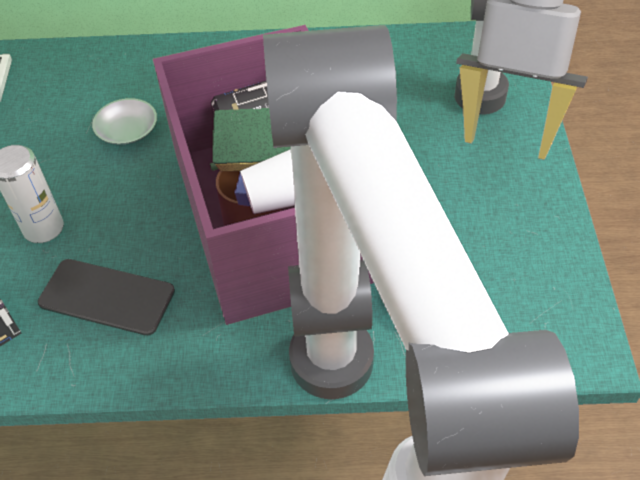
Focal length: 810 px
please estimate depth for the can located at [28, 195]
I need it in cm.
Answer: About 98.5 cm.
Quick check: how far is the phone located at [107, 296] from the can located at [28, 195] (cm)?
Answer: Just about 15.4 cm.
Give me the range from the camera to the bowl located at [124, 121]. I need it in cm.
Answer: 118.8 cm.
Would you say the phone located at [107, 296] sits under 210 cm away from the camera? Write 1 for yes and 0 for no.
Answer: 1
